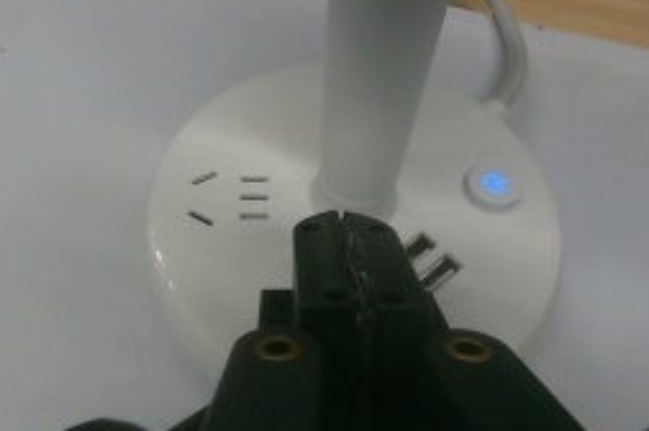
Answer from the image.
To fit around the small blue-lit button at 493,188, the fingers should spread 1.5 cm.
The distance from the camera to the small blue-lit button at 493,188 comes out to 15.6 cm.
